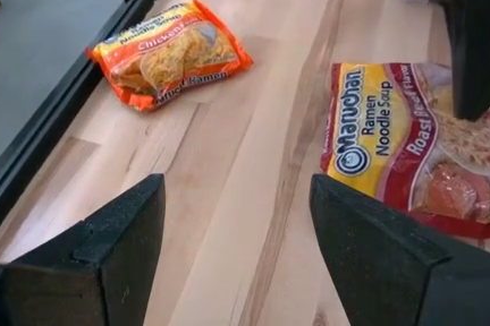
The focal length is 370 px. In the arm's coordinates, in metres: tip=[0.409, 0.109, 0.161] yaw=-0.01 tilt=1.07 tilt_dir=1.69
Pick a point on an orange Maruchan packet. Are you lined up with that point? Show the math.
Orange Maruchan packet: at (177, 52)
Spot straight below the gripper: (282, 319)
Offset right in the picture: about -0.065 m
Offset up in the picture: about 0.223 m
Picture right, in the arm's axes = (cos(yaw), sin(yaw)) = (cos(-0.01), sin(-0.01)) = (1.000, -0.010)
Picture up, in the arm's axes = (-sin(yaw), cos(yaw)) = (0.010, 1.000)
Move = offset right * picture right + offset up * picture up = -0.065 * (1.000, -0.010) + 0.223 * (0.010, 1.000) = (-0.063, 0.224) m
Target = tip + move = (0.409, 0.109) + (-0.063, 0.224) = (0.346, 0.333) m
Length of the move = sqrt((-0.063)^2 + 0.224^2) = 0.233 m
Lined up (within 0.02 m)? 0.233 >= 0.02, so no
